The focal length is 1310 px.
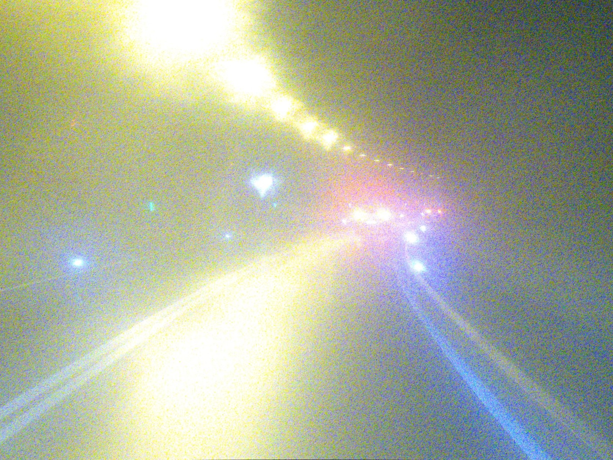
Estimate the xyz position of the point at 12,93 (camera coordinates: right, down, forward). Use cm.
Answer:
(-625, -288, 2781)

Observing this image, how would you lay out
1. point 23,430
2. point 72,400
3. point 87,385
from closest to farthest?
point 23,430 < point 72,400 < point 87,385

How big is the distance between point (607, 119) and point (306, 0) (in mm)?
9336

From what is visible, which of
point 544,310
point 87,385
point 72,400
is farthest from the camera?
point 544,310

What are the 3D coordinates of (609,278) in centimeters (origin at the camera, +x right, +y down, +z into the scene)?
(336, 53, 1457)

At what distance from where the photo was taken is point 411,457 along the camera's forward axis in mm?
8073

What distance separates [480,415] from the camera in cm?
959

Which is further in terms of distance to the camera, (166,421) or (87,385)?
(87,385)

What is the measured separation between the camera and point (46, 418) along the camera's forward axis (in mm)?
9265

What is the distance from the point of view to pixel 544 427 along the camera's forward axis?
8.90 metres

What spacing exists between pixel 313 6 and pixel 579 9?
29.1 feet

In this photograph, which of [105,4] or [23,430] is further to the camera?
[105,4]

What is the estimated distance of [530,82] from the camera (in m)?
20.8

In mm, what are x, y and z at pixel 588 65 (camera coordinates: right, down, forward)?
(3338, -1935, 15570)

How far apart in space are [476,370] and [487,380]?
31.5 inches

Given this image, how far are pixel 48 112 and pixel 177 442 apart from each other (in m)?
23.6

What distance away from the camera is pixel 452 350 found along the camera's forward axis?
1397 cm

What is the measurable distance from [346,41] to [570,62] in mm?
12077

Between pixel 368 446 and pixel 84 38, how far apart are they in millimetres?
20413

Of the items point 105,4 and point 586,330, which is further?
point 105,4

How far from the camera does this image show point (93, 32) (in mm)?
26637

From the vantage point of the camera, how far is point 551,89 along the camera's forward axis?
1864 centimetres

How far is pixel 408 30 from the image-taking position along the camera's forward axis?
2626 centimetres
